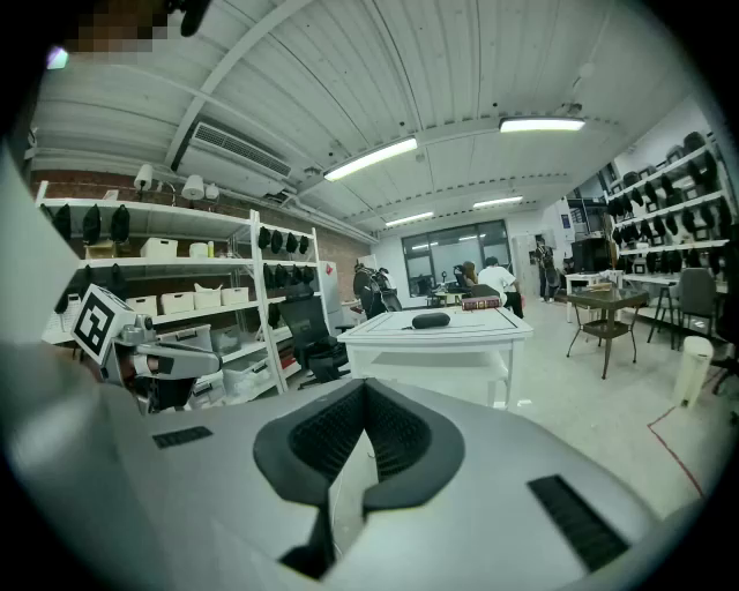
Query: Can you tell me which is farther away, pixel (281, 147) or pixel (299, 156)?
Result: Pixel (299, 156).
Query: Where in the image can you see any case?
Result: (430, 319)
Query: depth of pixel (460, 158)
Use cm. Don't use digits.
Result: Two hundred thirty-four centimetres.
